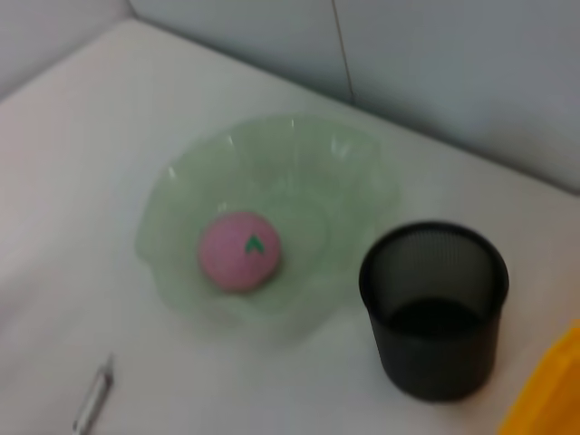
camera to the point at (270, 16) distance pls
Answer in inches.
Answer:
Around 23.9 in.
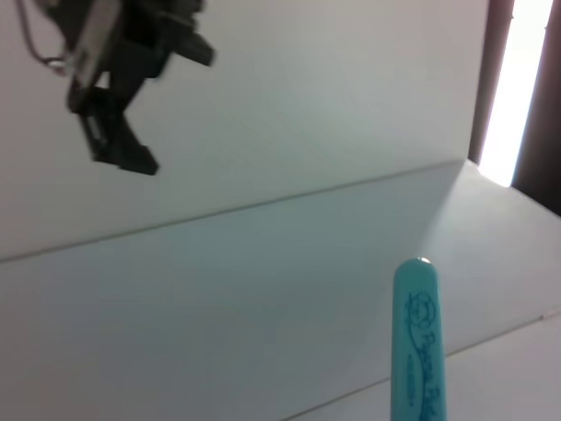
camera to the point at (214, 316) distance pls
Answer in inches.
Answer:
Around 28.9 in.
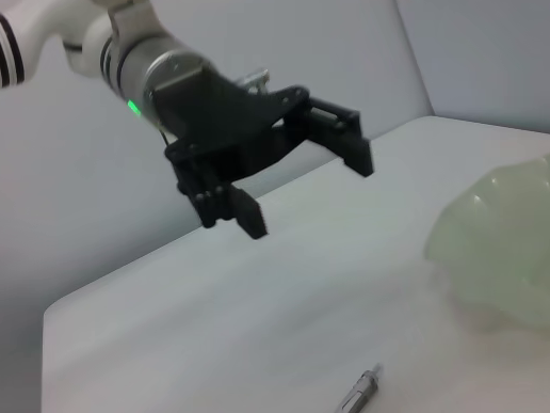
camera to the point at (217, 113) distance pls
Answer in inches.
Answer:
Around 14.9 in.
